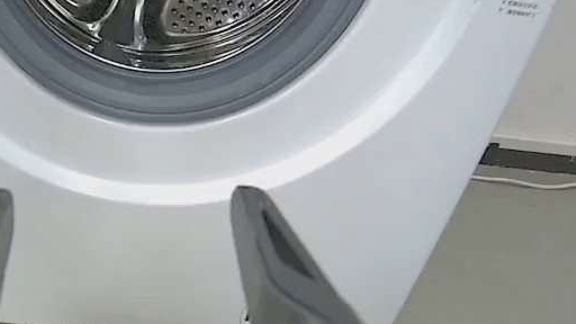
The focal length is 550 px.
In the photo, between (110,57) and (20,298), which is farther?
(20,298)

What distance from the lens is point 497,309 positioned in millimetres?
865

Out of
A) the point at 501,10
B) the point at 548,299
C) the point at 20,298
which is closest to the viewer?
the point at 501,10

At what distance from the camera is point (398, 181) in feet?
1.754

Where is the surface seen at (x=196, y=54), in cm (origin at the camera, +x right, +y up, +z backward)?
(-8.4, 9.7, -49.7)

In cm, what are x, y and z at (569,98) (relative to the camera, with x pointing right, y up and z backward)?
(49.9, 11.5, -116.3)

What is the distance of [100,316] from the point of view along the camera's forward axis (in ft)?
1.910

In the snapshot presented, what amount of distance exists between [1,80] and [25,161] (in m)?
0.080

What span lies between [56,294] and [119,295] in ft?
0.230

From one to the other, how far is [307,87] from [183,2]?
375 mm

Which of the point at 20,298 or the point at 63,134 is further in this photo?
the point at 20,298

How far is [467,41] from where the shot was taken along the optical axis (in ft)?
1.540

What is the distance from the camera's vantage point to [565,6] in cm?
105.4

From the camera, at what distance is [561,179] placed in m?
1.220

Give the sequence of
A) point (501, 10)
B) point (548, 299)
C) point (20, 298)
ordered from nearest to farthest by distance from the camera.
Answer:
point (501, 10) < point (20, 298) < point (548, 299)

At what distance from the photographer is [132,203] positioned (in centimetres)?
50.3

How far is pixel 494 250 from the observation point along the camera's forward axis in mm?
984

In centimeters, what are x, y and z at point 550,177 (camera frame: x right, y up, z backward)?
(49.0, -3.1, -121.8)

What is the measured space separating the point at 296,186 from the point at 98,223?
19.3cm

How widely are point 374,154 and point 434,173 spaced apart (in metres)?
0.060

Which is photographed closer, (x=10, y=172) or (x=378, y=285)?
(x=10, y=172)

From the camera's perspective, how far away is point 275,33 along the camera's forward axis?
47.8 cm

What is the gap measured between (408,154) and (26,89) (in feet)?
1.117
